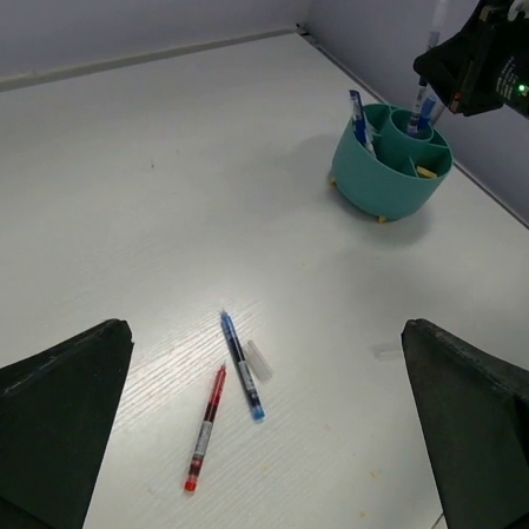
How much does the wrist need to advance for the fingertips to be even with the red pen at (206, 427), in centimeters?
7.2 centimeters.

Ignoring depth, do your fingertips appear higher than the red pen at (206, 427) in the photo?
Yes.

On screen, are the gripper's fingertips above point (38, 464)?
Yes.

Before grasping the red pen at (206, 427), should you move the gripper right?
No.

